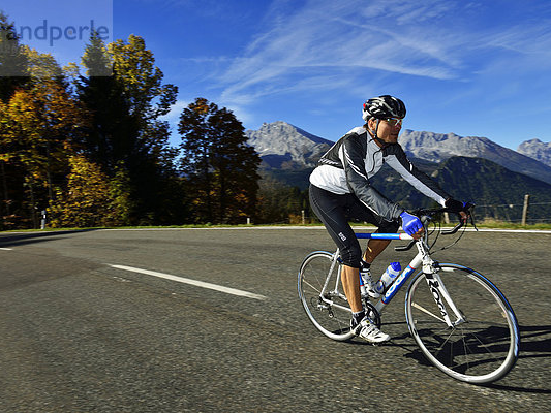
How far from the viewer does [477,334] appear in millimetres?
2794

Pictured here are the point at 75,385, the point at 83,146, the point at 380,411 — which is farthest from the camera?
the point at 83,146

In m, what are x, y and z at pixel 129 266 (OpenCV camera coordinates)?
(-2.90, 1.20, 7.38)

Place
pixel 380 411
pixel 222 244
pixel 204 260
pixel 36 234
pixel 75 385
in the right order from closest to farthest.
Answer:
pixel 380 411
pixel 75 385
pixel 204 260
pixel 222 244
pixel 36 234

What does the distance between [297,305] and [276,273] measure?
68.6 inches

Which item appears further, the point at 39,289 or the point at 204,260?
the point at 204,260

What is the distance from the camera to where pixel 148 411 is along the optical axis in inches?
93.8

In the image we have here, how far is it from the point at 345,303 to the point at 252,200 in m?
28.1

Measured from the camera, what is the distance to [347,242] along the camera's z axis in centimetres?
325

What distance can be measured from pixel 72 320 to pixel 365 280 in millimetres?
3394

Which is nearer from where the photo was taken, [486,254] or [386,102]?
[386,102]

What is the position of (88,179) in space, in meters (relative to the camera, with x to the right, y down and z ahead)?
(-13.36, -1.95, 26.42)

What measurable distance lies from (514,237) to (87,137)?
27646mm

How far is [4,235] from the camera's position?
20.2 metres

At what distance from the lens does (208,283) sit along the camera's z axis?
5672 millimetres

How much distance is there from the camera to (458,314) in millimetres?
2710

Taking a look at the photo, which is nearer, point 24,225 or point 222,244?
point 222,244

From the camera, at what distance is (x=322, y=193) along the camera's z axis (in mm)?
3433

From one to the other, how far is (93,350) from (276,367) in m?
1.77

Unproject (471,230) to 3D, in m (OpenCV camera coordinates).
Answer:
(5.29, 0.66, 10.24)

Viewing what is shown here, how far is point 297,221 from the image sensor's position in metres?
24.0

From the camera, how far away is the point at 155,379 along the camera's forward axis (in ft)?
9.20

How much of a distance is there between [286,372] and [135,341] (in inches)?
64.3
